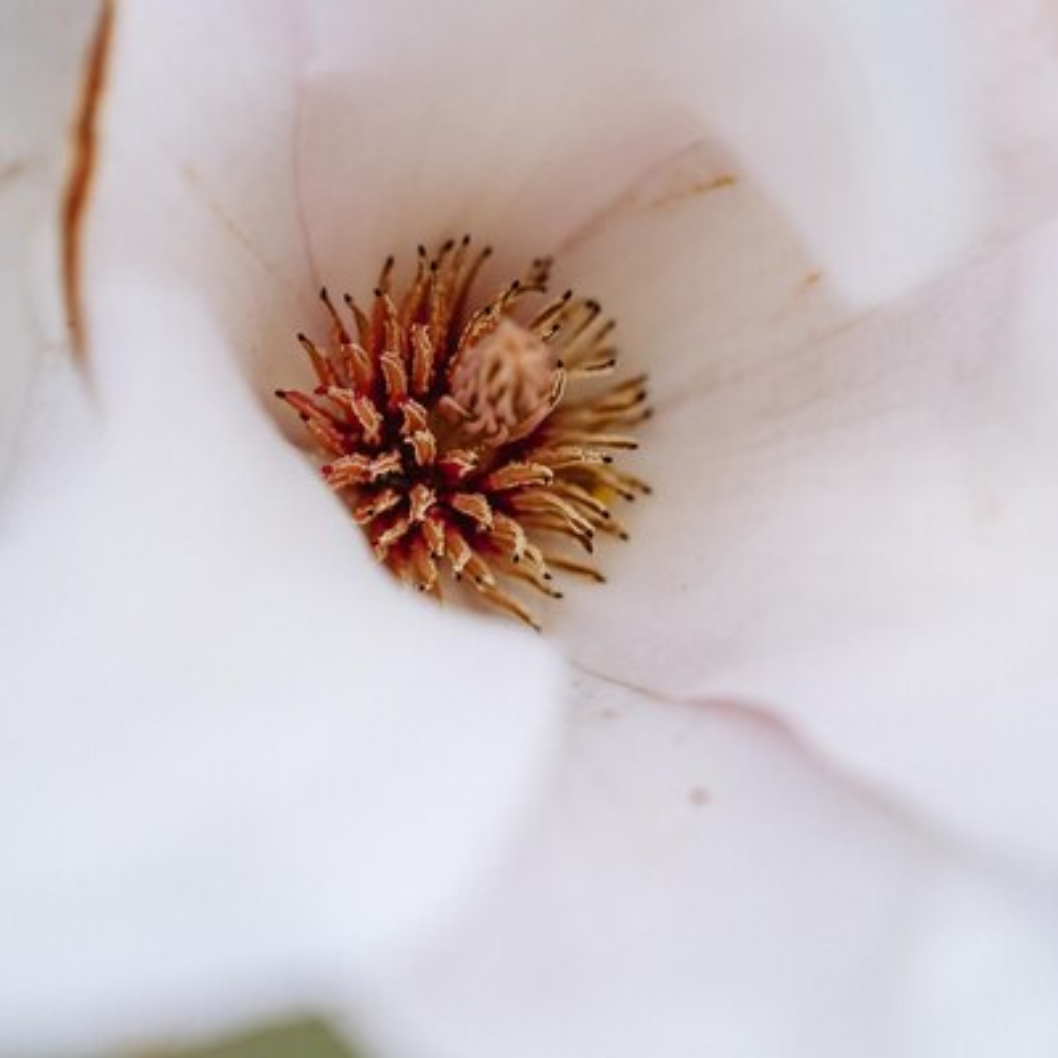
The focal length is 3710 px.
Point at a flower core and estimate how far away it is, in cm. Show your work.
Position in the image: (474, 427)
Opposite edges: (374, 289), (596, 580)
Size in the image = √((596 - 374)² + (580 - 289)²) = 366 px
Real size ≈ 2.4 cm
Depth = focal length × real size / size in the image = 3710 × 2.4 / 366 = 24.3 cm
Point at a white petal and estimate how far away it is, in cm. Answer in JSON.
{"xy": [1014, 527], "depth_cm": 21.0}
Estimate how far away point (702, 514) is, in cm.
23.3
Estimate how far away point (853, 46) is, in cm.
19.9
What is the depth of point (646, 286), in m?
0.24
